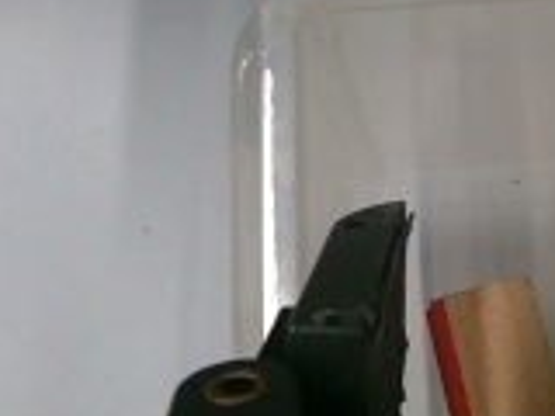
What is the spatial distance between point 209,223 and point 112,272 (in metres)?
0.03

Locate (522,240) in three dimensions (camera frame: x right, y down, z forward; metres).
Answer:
(0.069, 0.009, 0.204)

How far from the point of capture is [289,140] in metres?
0.11

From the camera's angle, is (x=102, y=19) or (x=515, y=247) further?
(x=102, y=19)

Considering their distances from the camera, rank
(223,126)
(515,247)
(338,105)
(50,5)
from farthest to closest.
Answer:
(50,5) → (223,126) → (515,247) → (338,105)

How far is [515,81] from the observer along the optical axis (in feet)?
0.45

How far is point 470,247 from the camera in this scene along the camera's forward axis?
0.21m

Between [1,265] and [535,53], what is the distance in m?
0.16

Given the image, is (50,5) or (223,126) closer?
(223,126)

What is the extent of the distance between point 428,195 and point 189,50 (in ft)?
0.28

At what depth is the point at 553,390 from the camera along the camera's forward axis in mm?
154

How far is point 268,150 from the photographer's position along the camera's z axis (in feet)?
0.36

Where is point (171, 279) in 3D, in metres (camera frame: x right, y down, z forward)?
(-0.028, 0.020, 0.221)

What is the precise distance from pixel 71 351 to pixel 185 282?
0.114 feet

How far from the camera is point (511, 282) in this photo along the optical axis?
0.531ft

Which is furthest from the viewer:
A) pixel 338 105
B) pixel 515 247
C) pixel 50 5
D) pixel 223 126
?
pixel 50 5

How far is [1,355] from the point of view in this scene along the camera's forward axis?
22.4cm

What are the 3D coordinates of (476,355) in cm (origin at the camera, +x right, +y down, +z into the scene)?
(4.3, 3.2, 16.0)

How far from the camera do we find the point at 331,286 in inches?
3.19

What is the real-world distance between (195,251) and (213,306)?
17 mm

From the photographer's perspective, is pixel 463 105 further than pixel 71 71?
No

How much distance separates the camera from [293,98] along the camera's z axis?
0.11m
